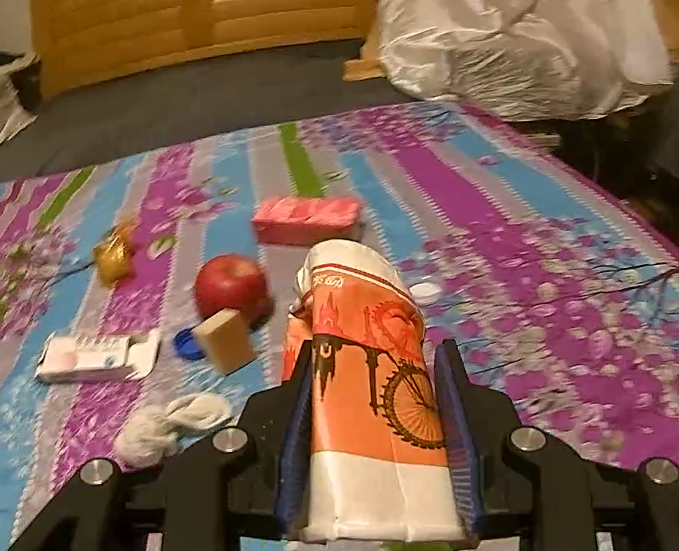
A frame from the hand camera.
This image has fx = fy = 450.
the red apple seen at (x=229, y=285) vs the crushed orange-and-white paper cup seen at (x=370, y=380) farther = red apple
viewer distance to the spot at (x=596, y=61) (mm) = 1103
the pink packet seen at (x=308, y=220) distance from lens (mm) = 532
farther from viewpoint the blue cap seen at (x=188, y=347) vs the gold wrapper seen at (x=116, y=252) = gold wrapper
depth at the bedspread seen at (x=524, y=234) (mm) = 507
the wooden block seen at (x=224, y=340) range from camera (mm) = 374
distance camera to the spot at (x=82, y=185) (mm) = 768
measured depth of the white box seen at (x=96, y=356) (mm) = 381
